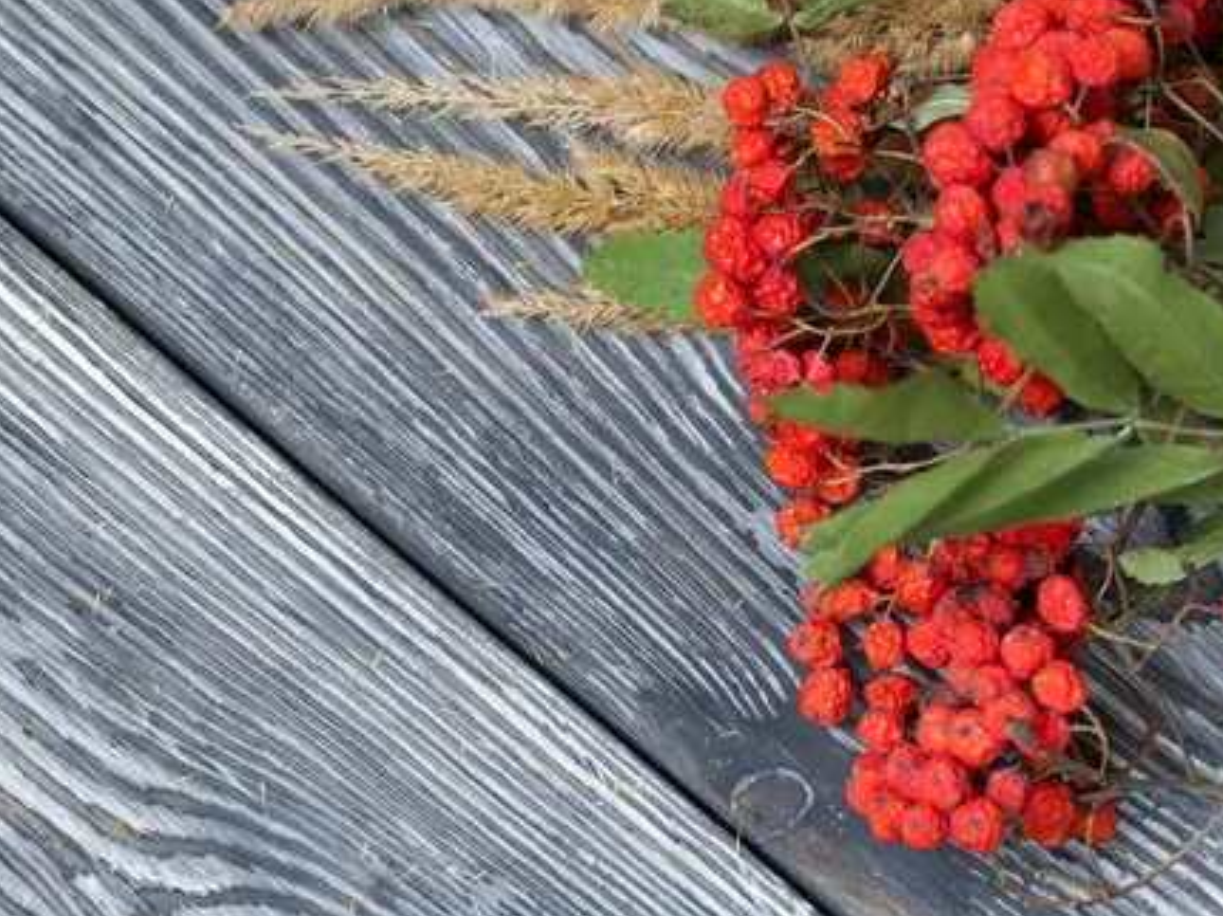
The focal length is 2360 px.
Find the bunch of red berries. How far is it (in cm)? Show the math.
Position in the image: (957, 689)
Endpoints: (934, 544), (985, 851)
Apparent span = √((985 - 934)² + (851 - 544)²) = 311 px
Real span ≈ 5.1 cm
Depth = focal length · real span / apparent span = 2360 · 5.1 / 311 = 38.7 cm
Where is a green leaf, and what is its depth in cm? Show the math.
Position in the image: (945, 496)
Endpoints: (806, 567), (1110, 439)
Apparent span = √((1110 - 806)² + (567 - 439)²) = 330 px
Real span ≈ 4.5 cm
Depth = focal length · real span / apparent span = 2360 · 4.5 / 330 = 32.2 cm
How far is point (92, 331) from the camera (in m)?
0.431
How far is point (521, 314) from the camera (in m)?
0.424
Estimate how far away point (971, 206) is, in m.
0.335
